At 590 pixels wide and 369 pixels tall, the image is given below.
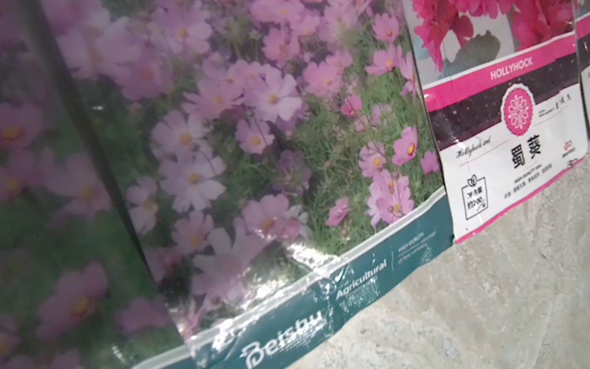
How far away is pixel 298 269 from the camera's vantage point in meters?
0.148

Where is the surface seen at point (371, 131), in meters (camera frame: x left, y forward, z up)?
(-0.029, 0.155, 0.019)

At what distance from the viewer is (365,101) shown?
153mm

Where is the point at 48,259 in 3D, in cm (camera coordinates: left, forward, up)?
(5.8, 12.3, -1.7)

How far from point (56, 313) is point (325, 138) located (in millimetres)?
85

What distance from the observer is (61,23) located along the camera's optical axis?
0.388ft

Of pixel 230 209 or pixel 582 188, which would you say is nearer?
pixel 230 209

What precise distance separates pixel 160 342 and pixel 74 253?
3.2cm

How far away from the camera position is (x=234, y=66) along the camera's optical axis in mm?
135

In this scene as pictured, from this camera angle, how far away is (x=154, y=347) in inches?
5.27

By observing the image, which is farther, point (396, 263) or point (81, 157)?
point (396, 263)

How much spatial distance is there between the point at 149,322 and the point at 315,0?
4.09 inches

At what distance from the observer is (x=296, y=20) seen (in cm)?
14.0

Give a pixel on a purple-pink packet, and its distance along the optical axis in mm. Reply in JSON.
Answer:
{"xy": [220, 71], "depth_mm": 133}

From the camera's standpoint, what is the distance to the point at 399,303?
173 mm

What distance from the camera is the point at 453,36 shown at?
0.169m

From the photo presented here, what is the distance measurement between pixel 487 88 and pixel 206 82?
0.405 feet

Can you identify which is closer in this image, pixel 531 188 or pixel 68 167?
pixel 68 167
